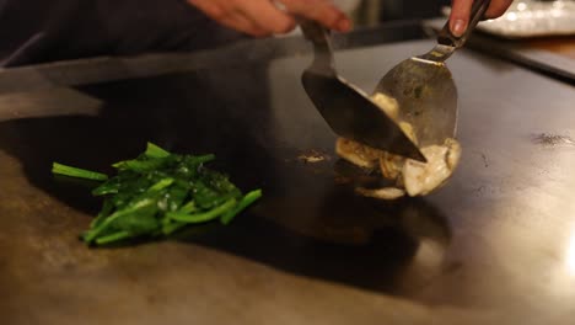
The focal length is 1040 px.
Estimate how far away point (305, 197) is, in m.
0.90
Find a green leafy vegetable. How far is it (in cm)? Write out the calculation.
Pixel: (160, 195)
Edges: (54, 172), (261, 190)
Size in the image = sqrt((261 - 54)^2 + (190 - 172)^2) = 208 px
Actual size: about 17.1 cm
Depth = focal length * actual size / size in the image = 1040 * 17.1 / 208 = 85.5 cm
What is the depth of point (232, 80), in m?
1.19
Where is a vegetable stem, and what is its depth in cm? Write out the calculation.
Pixel: (204, 214)
Edges: (170, 218), (235, 204)
Size in the image = sqrt((235 - 170)^2 + (218 - 204)^2) = 66 px
Actual size: about 5.4 cm
Depth = focal length * actual size / size in the image = 1040 * 5.4 / 66 = 85.1 cm
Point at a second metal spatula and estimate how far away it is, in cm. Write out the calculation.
Pixel: (349, 101)
Edges: (300, 21), (422, 160)
Size in the image = sqrt((422 - 300)^2 + (160 - 21)^2) = 185 px
Actual size: about 15.7 cm
Depth = focal length * actual size / size in the image = 1040 * 15.7 / 185 = 88.3 cm
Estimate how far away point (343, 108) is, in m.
0.90
